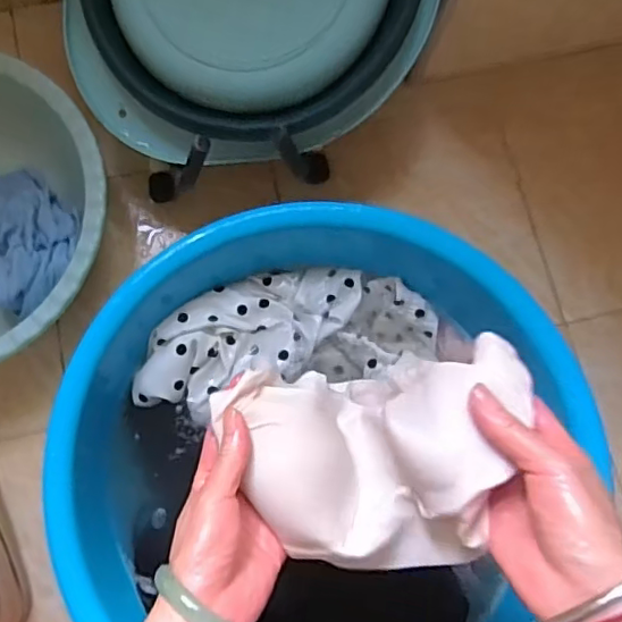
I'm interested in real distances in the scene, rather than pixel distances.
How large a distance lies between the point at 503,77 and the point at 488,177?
0.411ft

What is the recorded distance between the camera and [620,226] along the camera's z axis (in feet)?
2.667

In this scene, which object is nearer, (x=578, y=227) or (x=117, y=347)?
(x=117, y=347)

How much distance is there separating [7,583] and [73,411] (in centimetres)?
21.2

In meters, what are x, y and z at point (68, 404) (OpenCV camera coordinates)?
(-0.223, 0.085, 0.576)

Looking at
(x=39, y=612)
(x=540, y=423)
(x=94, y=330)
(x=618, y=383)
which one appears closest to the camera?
(x=540, y=423)

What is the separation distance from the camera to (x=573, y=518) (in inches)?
13.83

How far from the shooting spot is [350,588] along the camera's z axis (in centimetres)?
63.5

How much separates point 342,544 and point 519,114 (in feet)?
1.963

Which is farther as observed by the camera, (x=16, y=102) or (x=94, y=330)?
(x=16, y=102)

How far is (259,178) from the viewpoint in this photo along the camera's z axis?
0.813m

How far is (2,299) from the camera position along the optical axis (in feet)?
2.234

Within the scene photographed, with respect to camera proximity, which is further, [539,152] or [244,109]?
[539,152]

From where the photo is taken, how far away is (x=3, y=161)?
2.560ft

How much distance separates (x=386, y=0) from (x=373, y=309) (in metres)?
0.310

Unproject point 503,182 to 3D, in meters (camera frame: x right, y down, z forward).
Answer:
(0.231, -0.160, 0.823)

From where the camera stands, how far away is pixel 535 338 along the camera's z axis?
62.7cm

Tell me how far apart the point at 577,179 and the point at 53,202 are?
2.067ft

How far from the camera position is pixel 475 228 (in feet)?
2.687

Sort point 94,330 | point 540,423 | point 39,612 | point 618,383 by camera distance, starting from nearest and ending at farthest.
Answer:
point 540,423
point 94,330
point 39,612
point 618,383

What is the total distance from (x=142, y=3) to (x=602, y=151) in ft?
1.823

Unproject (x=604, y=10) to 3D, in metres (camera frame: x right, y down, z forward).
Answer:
(0.336, -0.351, 0.784)

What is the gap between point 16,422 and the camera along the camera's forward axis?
73.2cm
